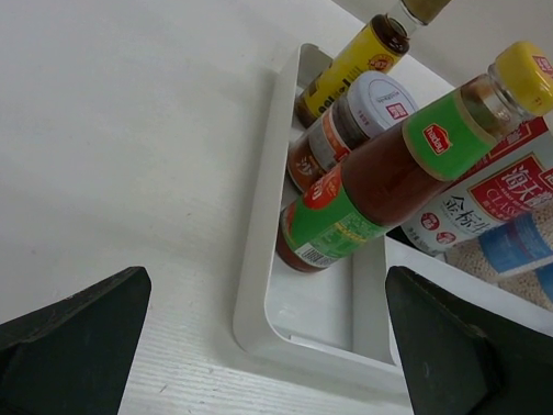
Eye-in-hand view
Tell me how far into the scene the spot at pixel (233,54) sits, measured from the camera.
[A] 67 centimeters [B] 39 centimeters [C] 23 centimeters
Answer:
[B] 39 centimeters
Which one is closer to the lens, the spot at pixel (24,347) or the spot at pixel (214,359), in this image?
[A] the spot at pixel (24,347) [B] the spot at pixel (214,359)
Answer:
[A] the spot at pixel (24,347)
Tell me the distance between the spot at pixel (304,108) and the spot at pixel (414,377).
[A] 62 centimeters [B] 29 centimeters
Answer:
[B] 29 centimeters
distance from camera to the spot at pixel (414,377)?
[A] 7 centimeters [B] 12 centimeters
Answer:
[B] 12 centimeters
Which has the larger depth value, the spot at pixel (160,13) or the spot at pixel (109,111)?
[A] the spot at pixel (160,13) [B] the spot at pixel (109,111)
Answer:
[A] the spot at pixel (160,13)
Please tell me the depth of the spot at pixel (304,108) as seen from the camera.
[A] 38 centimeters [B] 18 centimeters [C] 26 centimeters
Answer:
[A] 38 centimeters
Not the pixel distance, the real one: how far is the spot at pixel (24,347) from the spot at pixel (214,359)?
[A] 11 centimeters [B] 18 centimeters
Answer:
[B] 18 centimeters
